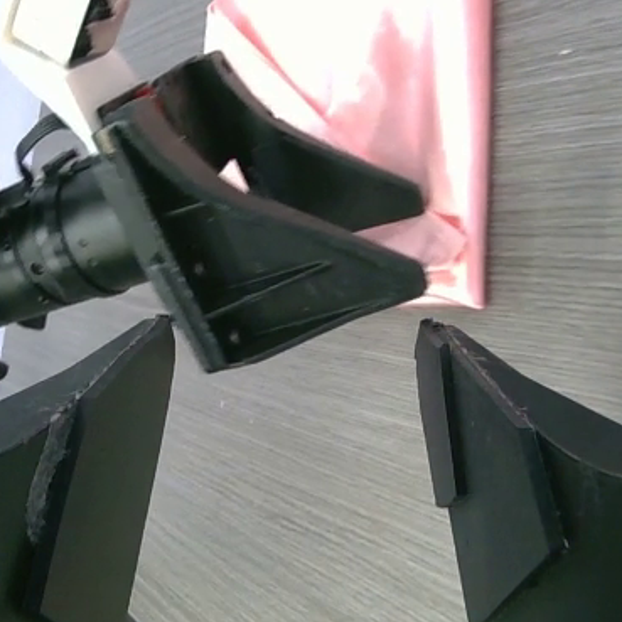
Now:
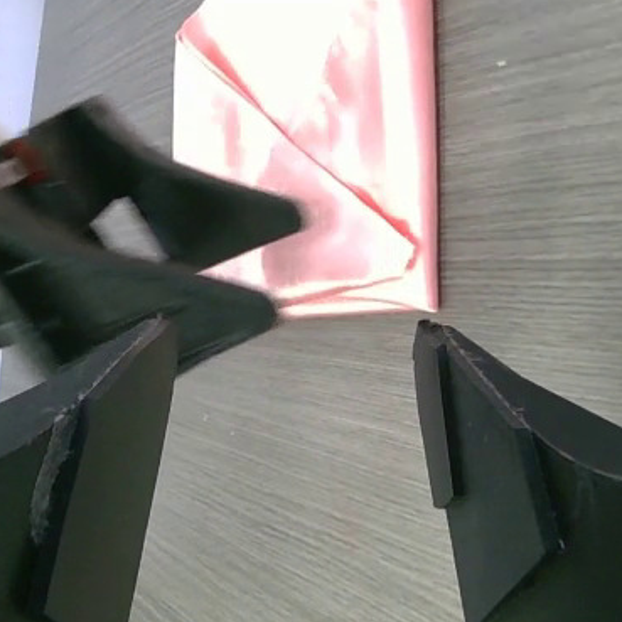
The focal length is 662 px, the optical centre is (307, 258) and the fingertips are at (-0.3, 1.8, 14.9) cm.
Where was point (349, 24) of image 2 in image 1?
[401, 3]
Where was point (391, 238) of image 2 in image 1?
[437, 229]
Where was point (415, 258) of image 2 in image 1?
[463, 251]
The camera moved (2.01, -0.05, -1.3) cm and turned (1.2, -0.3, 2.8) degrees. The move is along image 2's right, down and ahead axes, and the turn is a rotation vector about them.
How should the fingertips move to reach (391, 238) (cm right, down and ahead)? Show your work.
In image 1: (437, 229)
Lens distortion: small
Corrected for the turn = (437, 229) rotated by (-1.2, 0.3, -2.8) degrees = (439, 236)
Disparity in x = 439 - 391 = 48 px
Pixels from centre = 439 - 307 = 132 px
Depth = (focal length * move right - pixels from centre * move ahead) / disparity = (662 * 2.01 - 132 * (-1.3)) / 48 = (1330.62 - (-171.6)) / 48 = 1502.22 / 48 = 31.3 cm
Right of the camera = (x - centre x) * depth / focal length = (391 - 307) * 31.3 / 662 = 4.0 cm
Down from the camera = (y - centre y) * depth / focal length = (238 - 258) * 31.3 / 662 = -0.9 cm
From the fingertips = (right, down, depth) - fingertips = (4.0, -0.9, 31.3) - (-0.3, 1.8, 14.9) = (4.3, -2.7, 16.4) cm
Between the fingers? no
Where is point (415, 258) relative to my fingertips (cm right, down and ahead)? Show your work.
In image 1: (463, 251)
Lens distortion: small
Corrected for the turn = (463, 251) rotated by (-1.2, 0.3, -2.8) degrees = (466, 257)
Disparity in x = 466 - 415 = 51 px
Pixels from centre = 466 - 307 = 159 px
Depth = (focal length * move right - pixels from centre * move ahead) / disparity = (662 * 2.01 - 159 * (-1.3)) / 51 = (1330.62 - (-206.7)) / 51 = 1537.32 / 51 = 30.1 cm
Right of the camera = (x - centre x) * depth / focal length = (415 - 307) * 30.1 / 662 = 4.9 cm
Down from the camera = (y - centre y) * depth / focal length = (258 - 258) * 30.1 / 662 = 0.0 cm
From the fingertips = (right, down, depth) - fingertips = (4.9, 0.0, 30.1) - (-0.3, 1.8, 14.9) = (5.2, -1.8, 15.2) cm
Between the fingers? no
